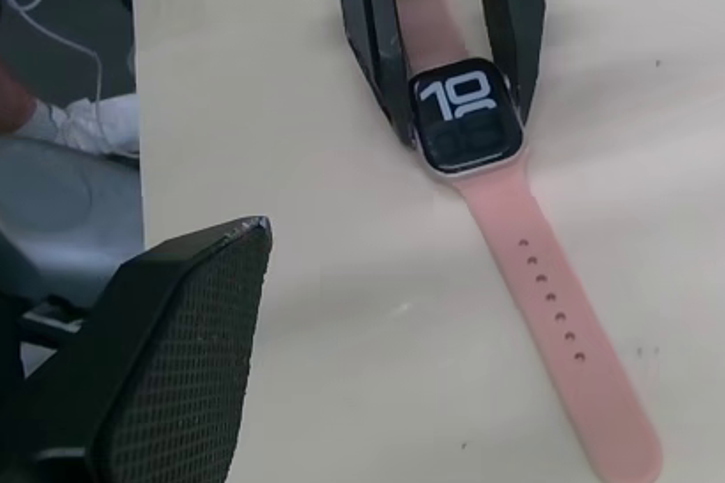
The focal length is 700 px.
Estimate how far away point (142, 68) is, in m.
0.27
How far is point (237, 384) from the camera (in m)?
0.09
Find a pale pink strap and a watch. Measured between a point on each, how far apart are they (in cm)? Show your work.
Pale pink strap: at (587, 375), depth ≈ 20.4 cm
Watch: at (465, 115), depth ≈ 23.0 cm
Gap across the image ≈ 8.6 cm
Depth gap = 23.0 − 20.4 = 2.6 cm
Straight-line distance = √(gap across the image² + depth gap²) = √(8.6² + 2.6²) = 9.0 cm
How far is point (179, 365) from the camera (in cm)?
6.8
